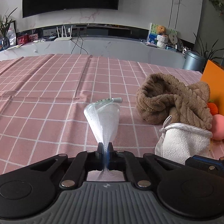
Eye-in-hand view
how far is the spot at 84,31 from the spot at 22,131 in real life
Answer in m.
1.58
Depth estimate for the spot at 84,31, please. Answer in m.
1.36
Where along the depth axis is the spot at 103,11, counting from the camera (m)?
1.21
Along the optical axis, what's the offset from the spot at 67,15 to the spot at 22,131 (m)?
-1.03
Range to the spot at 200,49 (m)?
1.47
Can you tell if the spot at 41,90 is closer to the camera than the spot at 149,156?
nope
